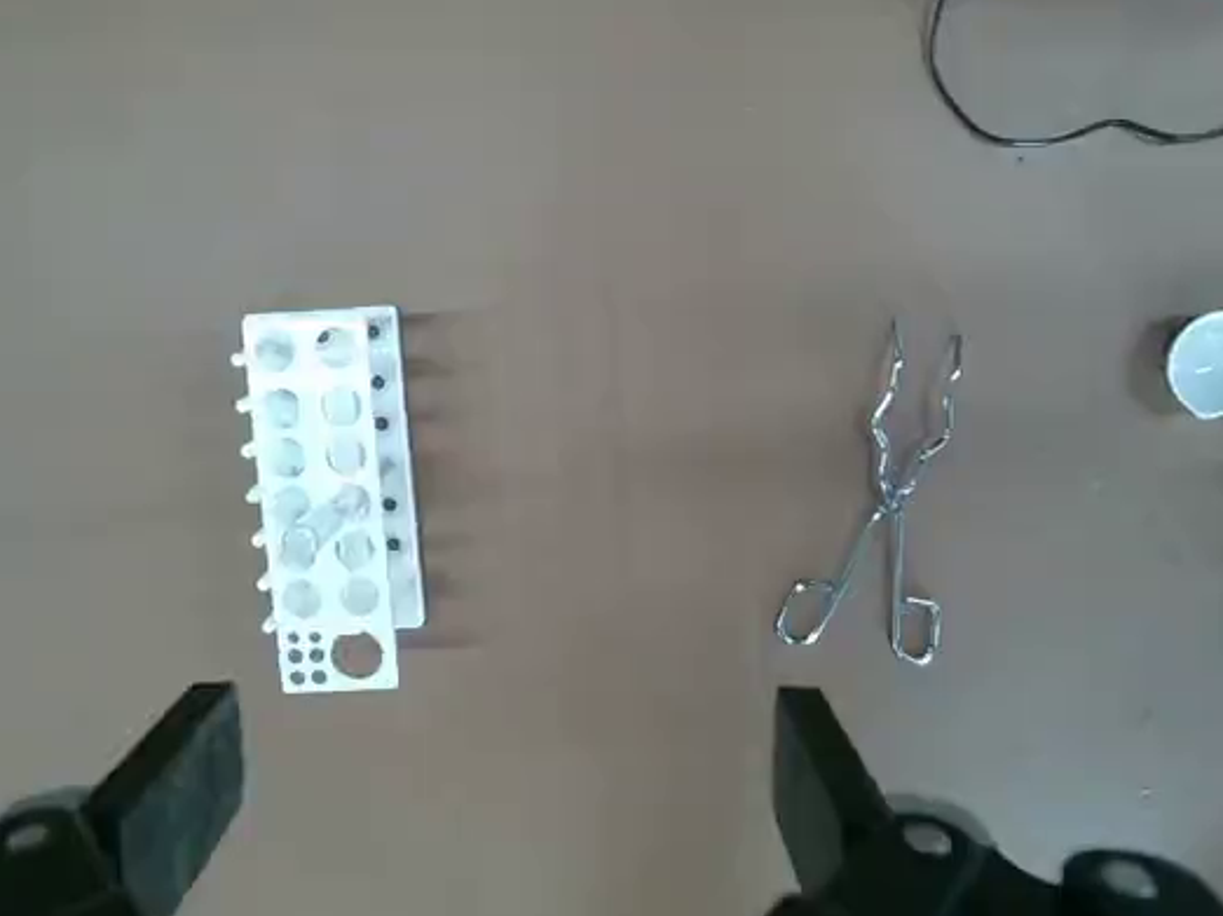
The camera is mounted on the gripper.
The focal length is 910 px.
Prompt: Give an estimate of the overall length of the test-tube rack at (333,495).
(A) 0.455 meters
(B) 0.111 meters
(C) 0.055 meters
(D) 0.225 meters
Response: (D)

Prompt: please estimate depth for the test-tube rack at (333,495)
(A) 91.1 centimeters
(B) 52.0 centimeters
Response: (B)

